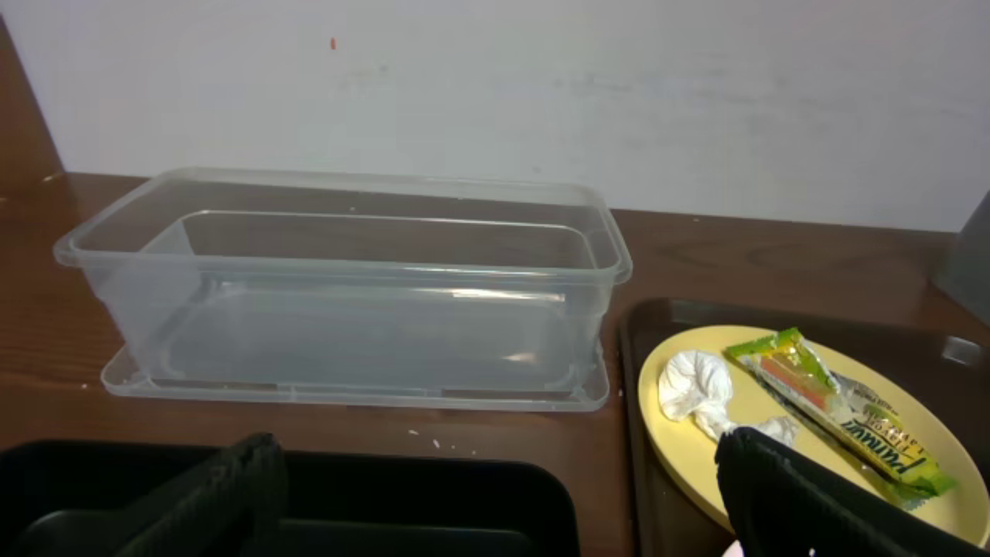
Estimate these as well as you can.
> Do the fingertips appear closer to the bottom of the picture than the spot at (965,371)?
Yes.
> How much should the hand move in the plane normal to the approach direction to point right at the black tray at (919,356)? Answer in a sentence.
Shift 0.333 m to the right and 0.156 m down.
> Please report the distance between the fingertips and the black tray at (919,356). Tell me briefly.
approx 0.448 m
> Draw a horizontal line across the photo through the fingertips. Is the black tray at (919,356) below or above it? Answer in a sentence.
The black tray at (919,356) appears above the fingertips in the photo.
